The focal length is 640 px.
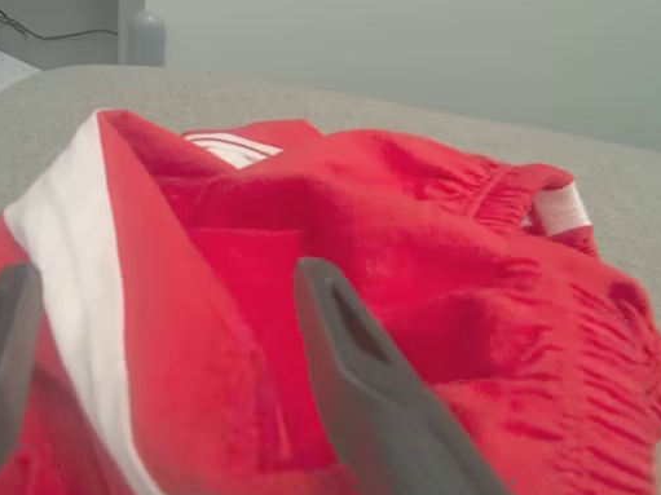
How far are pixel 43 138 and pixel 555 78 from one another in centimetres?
50.0

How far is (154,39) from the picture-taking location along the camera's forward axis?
626 millimetres

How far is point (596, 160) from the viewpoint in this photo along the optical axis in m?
0.374

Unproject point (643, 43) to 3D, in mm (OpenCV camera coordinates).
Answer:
(265, -178, 610)

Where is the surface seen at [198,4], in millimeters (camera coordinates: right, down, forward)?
(-126, -237, 600)

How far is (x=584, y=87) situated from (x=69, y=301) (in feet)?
2.031

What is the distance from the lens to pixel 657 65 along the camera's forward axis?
2.049 feet

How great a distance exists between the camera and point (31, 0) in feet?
3.878

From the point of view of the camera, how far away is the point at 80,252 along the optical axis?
4.74 inches

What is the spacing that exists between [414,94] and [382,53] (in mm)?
56

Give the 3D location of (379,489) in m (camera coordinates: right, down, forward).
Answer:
(0.005, 0.027, 0.077)

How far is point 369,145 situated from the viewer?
20.7 centimetres

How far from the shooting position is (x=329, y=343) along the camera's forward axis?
0.289 ft

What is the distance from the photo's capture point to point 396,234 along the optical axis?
0.168 metres

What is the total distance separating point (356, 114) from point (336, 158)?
18.2 cm

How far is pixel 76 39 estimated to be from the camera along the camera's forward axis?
1.135 m

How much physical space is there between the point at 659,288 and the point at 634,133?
0.420 metres
